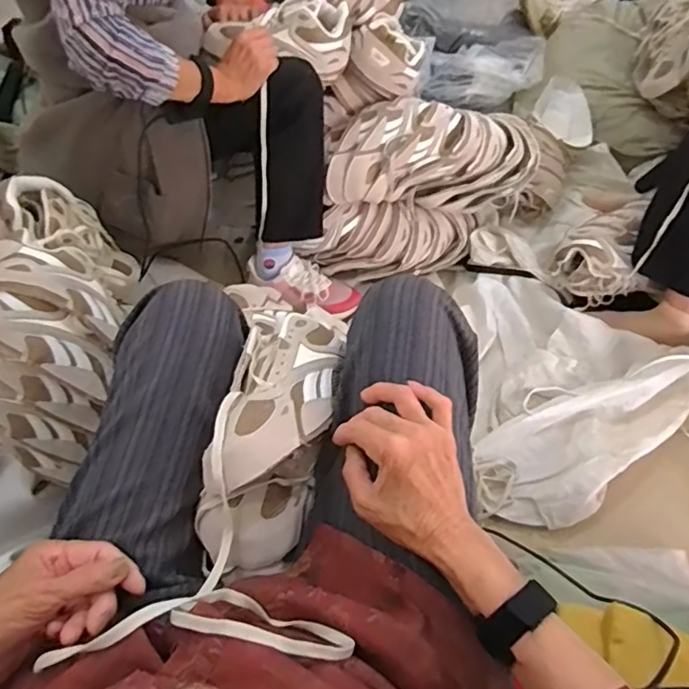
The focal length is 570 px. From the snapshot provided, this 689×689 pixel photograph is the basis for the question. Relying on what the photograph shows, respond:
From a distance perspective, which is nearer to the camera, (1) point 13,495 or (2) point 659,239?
(1) point 13,495

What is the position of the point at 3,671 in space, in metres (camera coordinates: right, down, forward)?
(-0.232, 0.223, 0.383)

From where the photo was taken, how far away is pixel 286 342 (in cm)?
54.6

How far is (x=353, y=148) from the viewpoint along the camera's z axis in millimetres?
993

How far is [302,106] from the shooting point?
2.829 ft

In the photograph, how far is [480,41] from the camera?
1.50 m

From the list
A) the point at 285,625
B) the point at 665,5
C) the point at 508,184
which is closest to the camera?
the point at 285,625

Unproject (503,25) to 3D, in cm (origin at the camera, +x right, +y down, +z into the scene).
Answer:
(43.6, -87.7, 156.5)

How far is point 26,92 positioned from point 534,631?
4.019ft

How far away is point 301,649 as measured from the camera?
35.1cm

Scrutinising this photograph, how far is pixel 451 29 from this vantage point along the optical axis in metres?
1.54

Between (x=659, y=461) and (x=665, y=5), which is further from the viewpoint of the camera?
(x=665, y=5)

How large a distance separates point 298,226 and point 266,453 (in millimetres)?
645

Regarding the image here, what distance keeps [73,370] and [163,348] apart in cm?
18.0

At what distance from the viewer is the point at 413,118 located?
3.209ft

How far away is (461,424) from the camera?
509 millimetres

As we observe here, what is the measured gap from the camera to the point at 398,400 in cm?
47.3

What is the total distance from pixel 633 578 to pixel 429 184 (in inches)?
27.65

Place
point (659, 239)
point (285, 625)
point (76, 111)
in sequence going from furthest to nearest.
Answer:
point (659, 239) → point (76, 111) → point (285, 625)

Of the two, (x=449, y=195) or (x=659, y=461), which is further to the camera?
(x=449, y=195)

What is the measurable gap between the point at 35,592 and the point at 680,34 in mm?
1464

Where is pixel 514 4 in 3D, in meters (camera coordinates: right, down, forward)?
(0.477, -0.956, 1.600)

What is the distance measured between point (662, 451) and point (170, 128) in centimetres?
93.2
